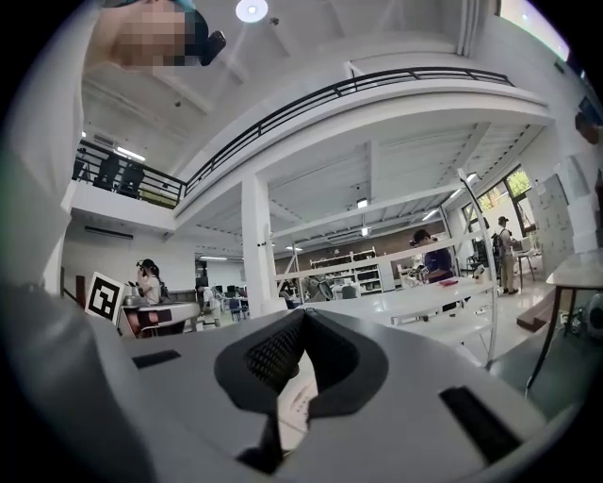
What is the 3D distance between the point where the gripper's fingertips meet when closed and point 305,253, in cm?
552.1

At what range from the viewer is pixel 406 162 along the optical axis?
6.544 feet

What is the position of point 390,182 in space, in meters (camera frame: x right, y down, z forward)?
(1.766, -1.178, 2.559)

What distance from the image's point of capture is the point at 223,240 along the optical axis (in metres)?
4.238

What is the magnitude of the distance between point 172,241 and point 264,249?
13.410ft

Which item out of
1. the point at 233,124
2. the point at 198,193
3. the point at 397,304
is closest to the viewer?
the point at 397,304

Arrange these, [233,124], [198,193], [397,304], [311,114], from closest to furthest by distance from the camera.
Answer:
[397,304], [311,114], [198,193], [233,124]

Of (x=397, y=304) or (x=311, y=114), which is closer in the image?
(x=397, y=304)

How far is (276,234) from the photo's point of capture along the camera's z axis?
4.702 ft

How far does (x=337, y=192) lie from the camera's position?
2.817 meters

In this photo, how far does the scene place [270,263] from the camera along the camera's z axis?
1433 mm

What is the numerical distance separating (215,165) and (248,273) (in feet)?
8.727

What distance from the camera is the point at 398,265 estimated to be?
5518 millimetres

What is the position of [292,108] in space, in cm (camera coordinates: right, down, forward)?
(-20.4, -217.4, 186.8)

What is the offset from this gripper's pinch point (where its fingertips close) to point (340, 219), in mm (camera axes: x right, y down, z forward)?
(318, -230, 1100)

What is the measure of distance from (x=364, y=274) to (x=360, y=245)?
1442mm

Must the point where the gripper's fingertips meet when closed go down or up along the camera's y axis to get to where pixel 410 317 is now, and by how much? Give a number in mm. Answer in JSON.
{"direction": "down", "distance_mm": 828}

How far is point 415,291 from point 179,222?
408.6 cm

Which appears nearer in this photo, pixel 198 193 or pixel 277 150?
pixel 277 150

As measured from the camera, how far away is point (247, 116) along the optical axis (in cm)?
244.6

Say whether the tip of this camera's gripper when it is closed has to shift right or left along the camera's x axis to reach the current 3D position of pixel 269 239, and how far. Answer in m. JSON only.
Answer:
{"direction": "left", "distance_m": 0.359}

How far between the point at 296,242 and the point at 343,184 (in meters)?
1.496

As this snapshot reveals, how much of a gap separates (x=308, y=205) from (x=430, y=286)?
2.665m

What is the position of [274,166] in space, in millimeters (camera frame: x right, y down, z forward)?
(-350, -851, 1528)

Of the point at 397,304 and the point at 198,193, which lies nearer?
the point at 397,304

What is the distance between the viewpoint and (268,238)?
1475mm

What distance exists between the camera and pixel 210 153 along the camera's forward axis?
2946mm
